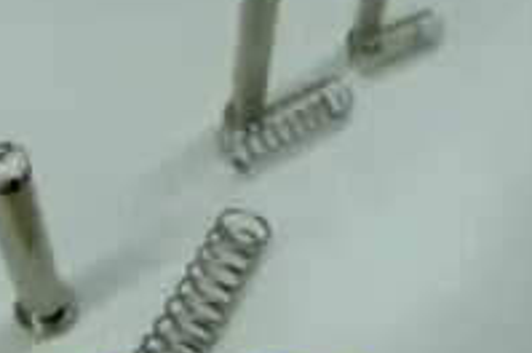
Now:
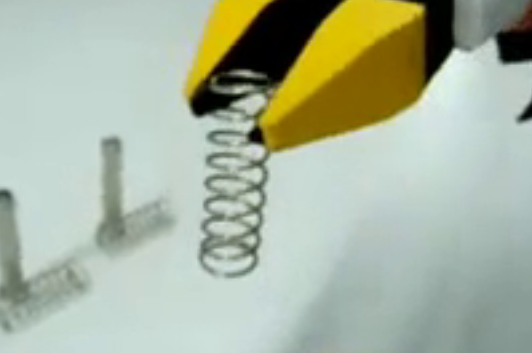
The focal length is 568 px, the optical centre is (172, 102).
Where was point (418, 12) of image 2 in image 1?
moved
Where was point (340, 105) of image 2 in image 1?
moved
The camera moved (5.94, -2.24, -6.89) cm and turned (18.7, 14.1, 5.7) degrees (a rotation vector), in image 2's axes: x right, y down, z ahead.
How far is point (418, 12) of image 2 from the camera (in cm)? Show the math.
Match in image 1: it moved, so can't triangulate
Depth ≈ 12.2 cm
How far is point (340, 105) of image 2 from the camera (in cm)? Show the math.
Match in image 1: it moved, so can't triangulate
Depth ≈ 12.2 cm
